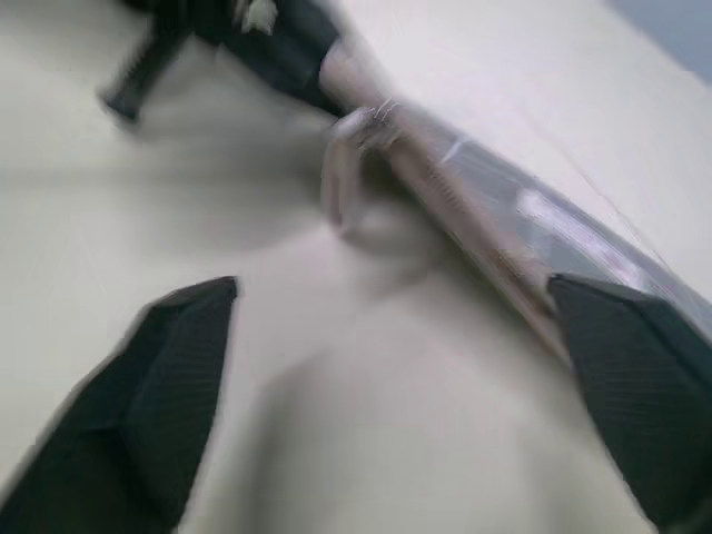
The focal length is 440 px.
From the camera's point of view, which is nearer: pixel [404, 256] or pixel [125, 347]?
A. pixel [125, 347] B. pixel [404, 256]
Answer: A
I'd like to know which is nearer the camera: pixel [671, 336] or pixel [115, 147].
A. pixel [115, 147] B. pixel [671, 336]
Answer: B
Tell me the depth offset from pixel [557, 279] to pixel [305, 40].
A. 9.9 cm B. 2.4 cm C. 4.9 cm D. 19.9 cm
Answer: C
What depth would a depth sensor at the camera report for pixel [310, 73]?
A. 7.2 cm B. 14.9 cm C. 30.5 cm D. 3.5 cm
Answer: B
